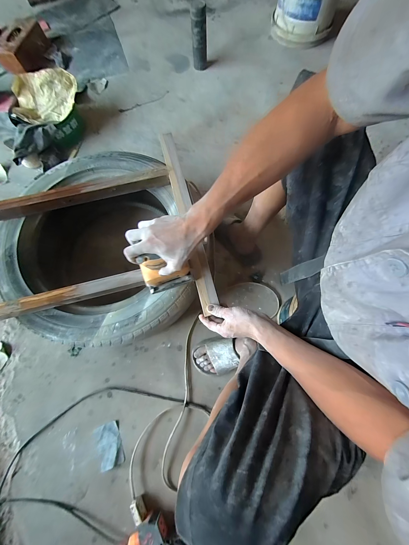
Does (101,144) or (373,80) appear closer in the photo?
(373,80)

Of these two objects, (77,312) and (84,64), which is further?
(84,64)

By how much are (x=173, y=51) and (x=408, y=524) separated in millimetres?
1669

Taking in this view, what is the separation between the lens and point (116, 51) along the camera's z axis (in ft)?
3.47

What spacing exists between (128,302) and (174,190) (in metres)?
0.32

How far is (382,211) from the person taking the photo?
0.665 feet

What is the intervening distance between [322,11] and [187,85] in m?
0.66

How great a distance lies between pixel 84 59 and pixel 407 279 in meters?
1.61

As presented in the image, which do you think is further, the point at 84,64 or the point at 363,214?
the point at 84,64

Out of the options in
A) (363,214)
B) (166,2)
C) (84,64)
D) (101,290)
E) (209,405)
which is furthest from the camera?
(166,2)

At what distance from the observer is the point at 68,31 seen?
3.606 ft

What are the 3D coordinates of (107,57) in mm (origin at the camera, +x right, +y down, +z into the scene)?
(-500, -1104, 1035)

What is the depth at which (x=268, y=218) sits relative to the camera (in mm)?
555

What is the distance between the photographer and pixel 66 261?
76.6cm

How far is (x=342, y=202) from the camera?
0.35 metres

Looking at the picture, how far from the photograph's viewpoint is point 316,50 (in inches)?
39.65

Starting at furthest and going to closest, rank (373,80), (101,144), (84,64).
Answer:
(84,64) → (101,144) → (373,80)

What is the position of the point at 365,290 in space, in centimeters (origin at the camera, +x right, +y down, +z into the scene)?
(15.7, 1.8, 19.7)

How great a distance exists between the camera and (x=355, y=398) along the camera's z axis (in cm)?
25.1

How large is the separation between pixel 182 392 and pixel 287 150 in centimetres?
67.0

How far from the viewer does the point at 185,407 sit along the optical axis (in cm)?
61.6

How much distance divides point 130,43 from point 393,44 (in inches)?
59.40

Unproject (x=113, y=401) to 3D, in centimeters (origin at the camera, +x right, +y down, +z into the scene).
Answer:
(-27.7, 39.4, 61.5)
